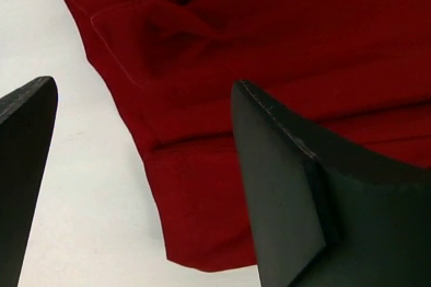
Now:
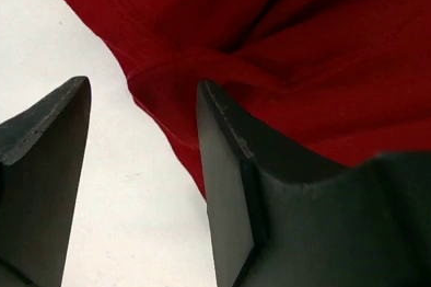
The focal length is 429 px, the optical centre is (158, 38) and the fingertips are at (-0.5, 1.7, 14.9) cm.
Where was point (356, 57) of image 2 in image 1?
[274, 17]
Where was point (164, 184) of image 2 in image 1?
[104, 143]
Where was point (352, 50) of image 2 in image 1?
[272, 11]
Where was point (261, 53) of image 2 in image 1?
[204, 6]
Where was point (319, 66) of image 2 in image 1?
[246, 23]
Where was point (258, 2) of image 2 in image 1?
out of view
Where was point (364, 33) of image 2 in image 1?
out of view
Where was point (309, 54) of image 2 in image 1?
[239, 11]
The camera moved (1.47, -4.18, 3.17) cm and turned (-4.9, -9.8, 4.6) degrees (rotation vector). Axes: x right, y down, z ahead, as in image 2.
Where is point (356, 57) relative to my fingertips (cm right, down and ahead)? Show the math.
In image 1: (274, 17)
Lens distortion: small
With the camera's turn undone = (274, 17) rotated by (4.9, 9.8, -4.6) degrees = (355, -36)
Parallax in y = -36 - 57 = -93 px
Pixels from centre = -36 - 38 = -74 px
Depth = (focal length * move down - pixels from centre * move ahead) / parallax = (429 * (-4.18) - (-74) * 3.17) / (-93) = (-1793.22 - (-234.58)) / (-93) = -1558.64 / (-93) = 16.8 cm
Right of the camera = (x - centre x) * depth / focal length = (356 - 158) * 16.8 / 429 = 7.8 cm
Down from the camera = (y - centre y) * depth / focal length = (57 - 38) * 16.8 / 429 = 0.7 cm
Offset = (right, down, depth) - fingertips = (7.8, 0.7, 16.8) - (-0.5, 1.7, 14.9) = (8.3, -1.0, 1.9) cm
Would the fingertips close on that exact spot? no
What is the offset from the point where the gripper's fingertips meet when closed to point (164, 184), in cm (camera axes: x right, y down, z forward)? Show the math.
In image 1: (104, 143)
Lens distortion: small
With the camera's turn undone = (104, 143) rotated by (4.9, 9.8, -4.6) degrees = (185, 105)
Parallax in y = 105 - 184 = -79 px
Pixels from centre = 105 - 38 = 67 px
Depth = (focal length * move down - pixels from centre * move ahead) / parallax = (429 * (-4.18) - 67 * 3.17) / (-79) = (-1793.22 - 212.39) / (-79) = -2005.61 / (-79) = 25.4 cm
Right of the camera = (x - centre x) * depth / focal length = (164 - 158) * 25.4 / 429 = 0.4 cm
Down from the camera = (y - centre y) * depth / focal length = (184 - 38) * 25.4 / 429 = 8.6 cm
Offset = (right, down, depth) - fingertips = (0.4, 8.6, 25.4) - (-0.5, 1.7, 14.9) = (0.9, 6.9, 10.5) cm
Would the fingertips close on that exact spot? no
